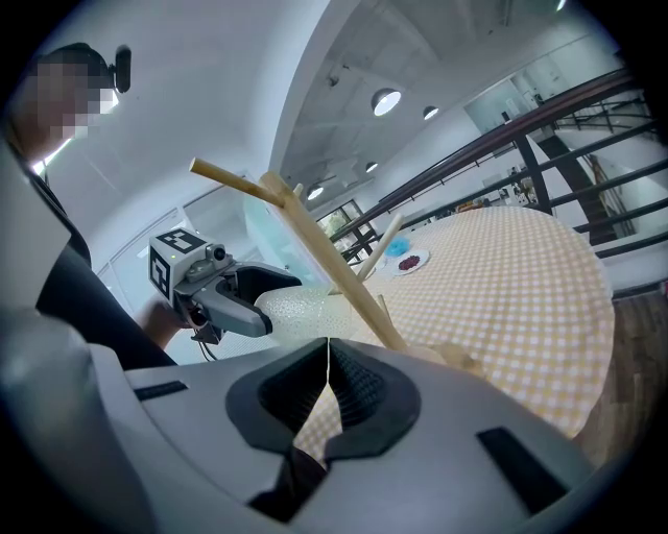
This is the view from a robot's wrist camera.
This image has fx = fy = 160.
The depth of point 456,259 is 0.38 m.
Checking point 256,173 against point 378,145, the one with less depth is point 256,173.
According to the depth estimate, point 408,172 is 5.62 m from the camera.
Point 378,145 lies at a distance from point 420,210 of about 3.29 m.
